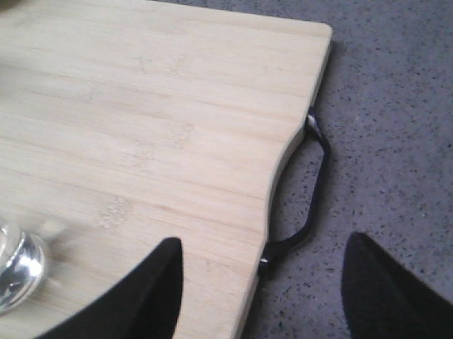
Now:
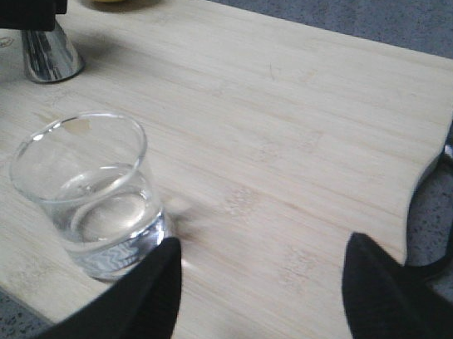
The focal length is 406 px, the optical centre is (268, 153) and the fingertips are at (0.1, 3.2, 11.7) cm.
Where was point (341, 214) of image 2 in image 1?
[209, 207]
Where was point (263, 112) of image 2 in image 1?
[135, 112]
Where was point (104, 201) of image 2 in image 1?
out of view
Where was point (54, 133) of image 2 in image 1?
out of view
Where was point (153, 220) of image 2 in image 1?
[16, 251]
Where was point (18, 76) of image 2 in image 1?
out of view
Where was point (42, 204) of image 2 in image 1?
out of view
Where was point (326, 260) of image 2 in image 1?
[194, 255]
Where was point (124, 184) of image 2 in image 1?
out of view
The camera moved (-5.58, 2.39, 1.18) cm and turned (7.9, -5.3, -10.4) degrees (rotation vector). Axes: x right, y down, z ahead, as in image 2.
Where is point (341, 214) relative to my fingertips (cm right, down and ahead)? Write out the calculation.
In image 1: (209, 207)
Lens distortion: small
With the camera's turn undone = (209, 207) rotated by (-7.9, 5.3, 10.4) degrees = (232, 256)
Parallax in x = 232 - 341 = -109 px
Pixels from centre = 232 - 268 = -36 px
Depth = (focal length * move right - pixels from centre * move ahead) / parallax = (406 * (-5.58) - (-36) * 1.18) / (-109) = (-2265.48 - (-42.48)) / (-109) = -2223 / (-109) = 20.4 cm
Right of the camera = (x - centre x) * depth / focal length = (341 - 268) * 20.4 / 406 = 3.7 cm
Down from the camera = (y - centre y) * depth / focal length = (214 - 153) * 20.4 / 406 = 3.1 cm
From the fingertips = (right, down, depth) - fingertips = (3.7, 3.1, 20.4) - (0.1, 3.2, 11.7) = (3.6, -0.1, 8.7) cm
Would closing now pinch that exact spot? no
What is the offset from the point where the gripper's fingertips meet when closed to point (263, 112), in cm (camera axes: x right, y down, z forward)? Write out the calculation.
In image 1: (135, 112)
Lens distortion: small
With the camera's turn undone = (135, 112) rotated by (-7.9, 5.3, 10.4) degrees = (180, 149)
Parallax in x = 180 - 263 = -83 px
Pixels from centre = 180 - 268 = -88 px
Depth = (focal length * move right - pixels from centre * move ahead) / parallax = (406 * (-5.58) - (-88) * 1.18) / (-83) = (-2265.48 - (-103.84)) / (-83) = -2161.64 / (-83) = 26.0 cm
Right of the camera = (x - centre x) * depth / focal length = (263 - 268) * 26.0 / 406 = -0.3 cm
Down from the camera = (y - centre y) * depth / focal length = (112 - 153) * 26.0 / 406 = -2.6 cm
From the fingertips = (right, down, depth) - fingertips = (-0.3, -2.6, 26.0) - (0.1, 3.2, 11.7) = (-0.4, -5.8, 14.3) cm
Would closing now pinch that exact spot? no
